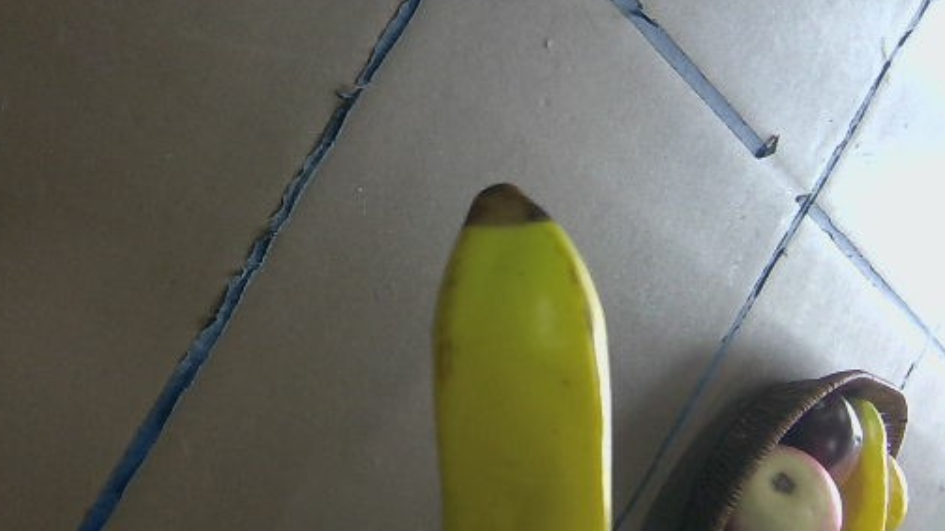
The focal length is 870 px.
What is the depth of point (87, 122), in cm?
28.0
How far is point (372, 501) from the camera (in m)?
0.432
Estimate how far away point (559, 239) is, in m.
0.244
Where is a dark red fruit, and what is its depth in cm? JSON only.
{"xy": [829, 432], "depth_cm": 63.6}
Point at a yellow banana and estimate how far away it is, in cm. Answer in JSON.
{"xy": [520, 323], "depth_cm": 21.7}
